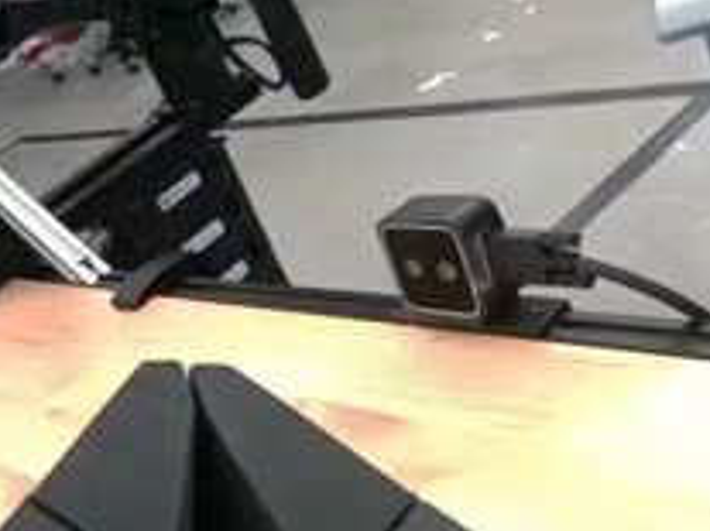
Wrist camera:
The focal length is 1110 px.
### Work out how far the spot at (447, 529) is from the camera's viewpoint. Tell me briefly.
From the lens, the spot at (447, 529) is about 75 mm away.

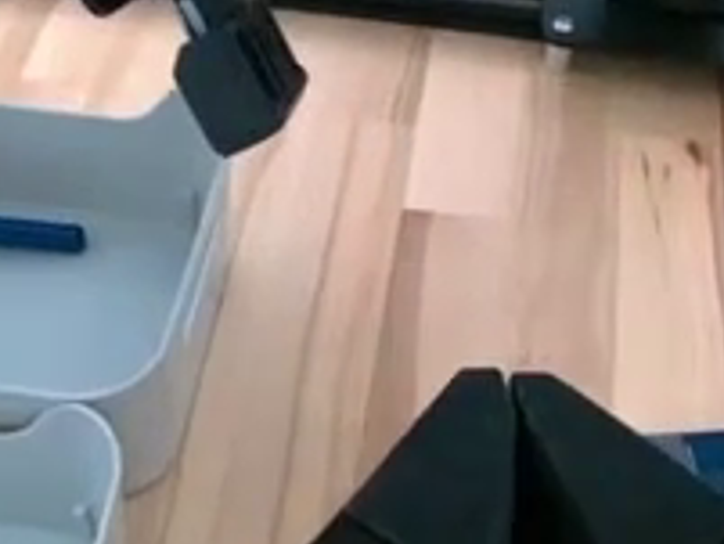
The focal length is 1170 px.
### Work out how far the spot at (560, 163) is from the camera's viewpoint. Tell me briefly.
From the lens, the spot at (560, 163) is about 511 mm away.

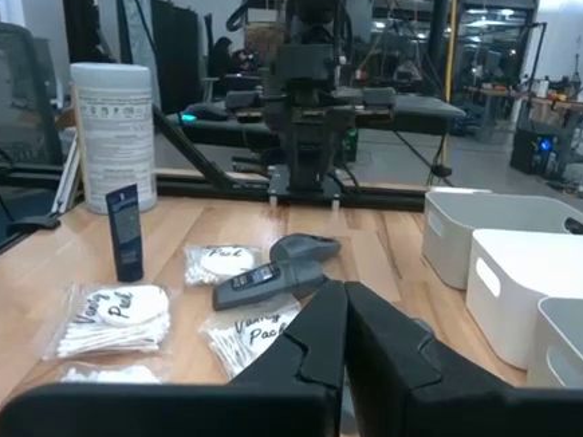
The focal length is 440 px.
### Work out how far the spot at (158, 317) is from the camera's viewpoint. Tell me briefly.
From the lens, the spot at (158, 317) is about 382 mm away.

